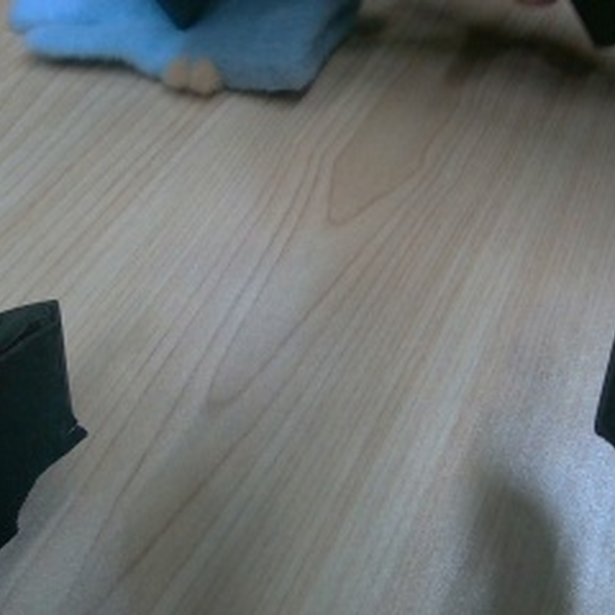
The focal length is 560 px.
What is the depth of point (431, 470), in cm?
11.2
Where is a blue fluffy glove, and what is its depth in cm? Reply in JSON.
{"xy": [257, 47], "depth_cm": 16.8}
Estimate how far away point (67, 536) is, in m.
0.108
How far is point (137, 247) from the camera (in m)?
0.148
